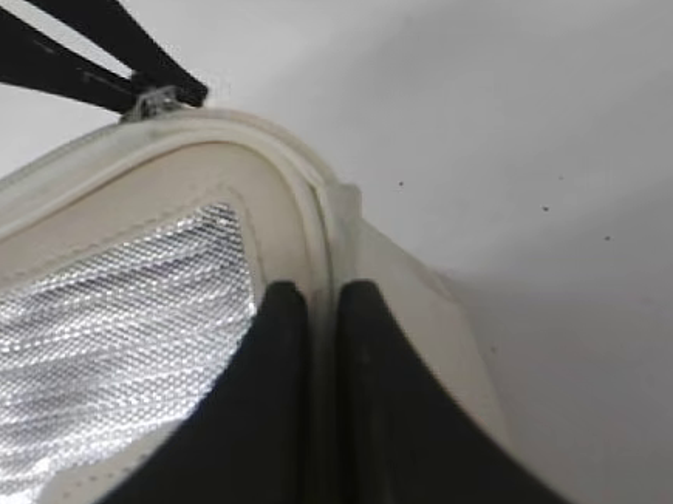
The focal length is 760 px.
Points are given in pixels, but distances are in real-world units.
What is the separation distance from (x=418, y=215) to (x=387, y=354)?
18.9 cm

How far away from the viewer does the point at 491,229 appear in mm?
270

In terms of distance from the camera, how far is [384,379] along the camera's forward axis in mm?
90

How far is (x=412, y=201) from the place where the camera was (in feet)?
0.927

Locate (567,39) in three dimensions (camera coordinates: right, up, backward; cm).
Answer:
(8.4, 7.7, -27.2)

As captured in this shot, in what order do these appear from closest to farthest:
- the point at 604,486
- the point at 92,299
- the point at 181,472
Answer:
the point at 181,472
the point at 92,299
the point at 604,486

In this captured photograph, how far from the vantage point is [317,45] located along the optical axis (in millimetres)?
311

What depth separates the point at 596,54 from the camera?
10.51 inches

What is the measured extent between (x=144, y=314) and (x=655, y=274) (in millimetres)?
173

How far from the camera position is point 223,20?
33.1cm

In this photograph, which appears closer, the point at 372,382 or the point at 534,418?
the point at 372,382

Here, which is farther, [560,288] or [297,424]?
[560,288]

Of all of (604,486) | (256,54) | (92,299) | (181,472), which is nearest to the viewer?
(181,472)

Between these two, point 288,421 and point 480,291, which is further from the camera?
point 480,291

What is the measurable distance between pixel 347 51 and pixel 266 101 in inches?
1.56

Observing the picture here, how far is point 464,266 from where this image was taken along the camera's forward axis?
27.1 centimetres

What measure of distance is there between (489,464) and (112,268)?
0.092 metres

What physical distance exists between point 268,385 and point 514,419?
185mm

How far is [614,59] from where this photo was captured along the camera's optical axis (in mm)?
264

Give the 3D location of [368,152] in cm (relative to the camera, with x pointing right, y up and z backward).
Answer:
(1.3, 3.9, -29.3)

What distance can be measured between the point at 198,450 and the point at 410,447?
0.021 meters

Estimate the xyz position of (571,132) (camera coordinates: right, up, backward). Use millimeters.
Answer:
(83, 42, -265)

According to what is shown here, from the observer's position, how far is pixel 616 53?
0.867 feet
